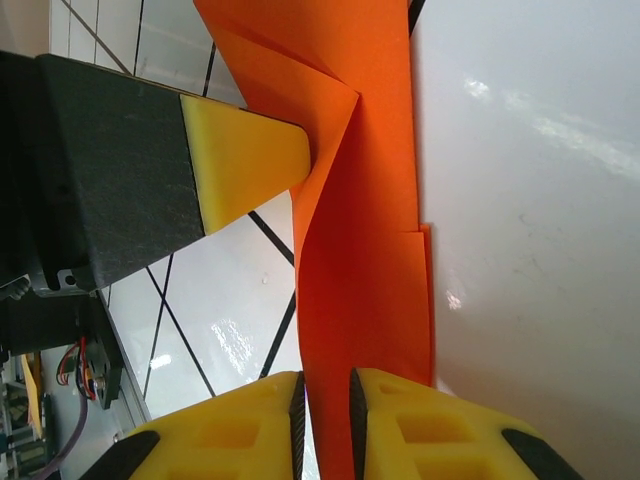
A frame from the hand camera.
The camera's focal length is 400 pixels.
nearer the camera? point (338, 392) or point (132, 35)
Point (338, 392), I think.
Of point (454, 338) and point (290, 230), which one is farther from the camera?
The farther one is point (290, 230).
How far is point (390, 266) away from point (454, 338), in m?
Approximately 0.024 metres.
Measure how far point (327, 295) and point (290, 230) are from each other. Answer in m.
roughly 0.031 metres
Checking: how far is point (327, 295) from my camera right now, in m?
The camera is 0.121 metres from point (327, 295).
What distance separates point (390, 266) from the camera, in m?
It's 0.106 metres away.
